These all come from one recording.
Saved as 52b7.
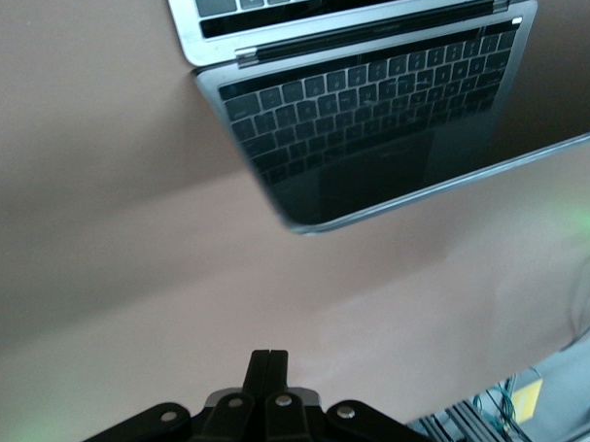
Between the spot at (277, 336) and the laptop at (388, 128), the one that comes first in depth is the laptop at (388, 128).
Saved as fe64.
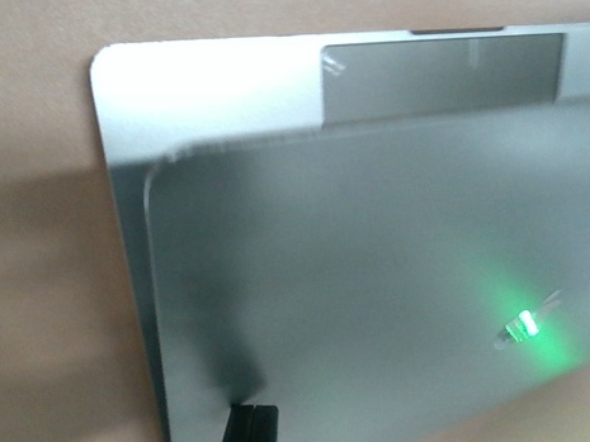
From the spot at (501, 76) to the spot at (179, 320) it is 0.185m.
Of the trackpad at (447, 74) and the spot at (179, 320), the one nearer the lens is the spot at (179, 320).
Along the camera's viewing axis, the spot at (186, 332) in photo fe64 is 0.177m out.
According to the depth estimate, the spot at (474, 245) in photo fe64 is 0.229m from the camera.
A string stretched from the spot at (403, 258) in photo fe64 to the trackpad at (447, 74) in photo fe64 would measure 0.085m.
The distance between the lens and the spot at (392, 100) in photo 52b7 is 0.246m.
